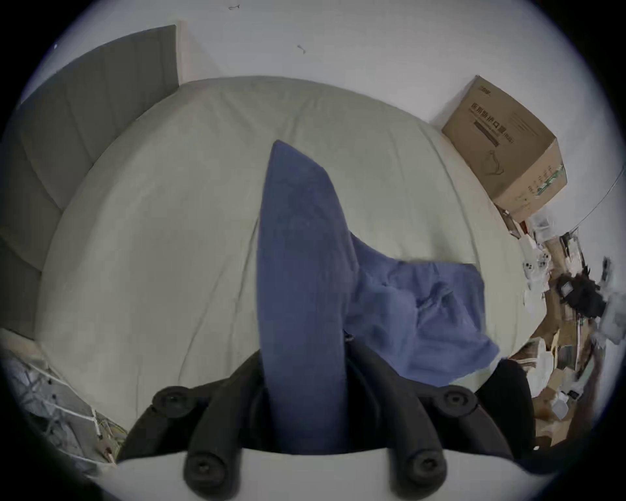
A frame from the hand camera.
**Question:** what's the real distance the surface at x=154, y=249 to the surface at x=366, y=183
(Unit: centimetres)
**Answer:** 36.2 centimetres.

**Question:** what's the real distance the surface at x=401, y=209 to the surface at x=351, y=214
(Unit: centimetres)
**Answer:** 11.3 centimetres.

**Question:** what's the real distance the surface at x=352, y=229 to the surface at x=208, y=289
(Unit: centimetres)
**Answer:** 20.8 centimetres.

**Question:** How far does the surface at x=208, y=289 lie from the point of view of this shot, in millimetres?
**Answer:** 187 millimetres.

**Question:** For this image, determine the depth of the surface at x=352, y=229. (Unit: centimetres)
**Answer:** 26.7 centimetres.

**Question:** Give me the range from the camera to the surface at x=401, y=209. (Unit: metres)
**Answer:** 0.315 metres.

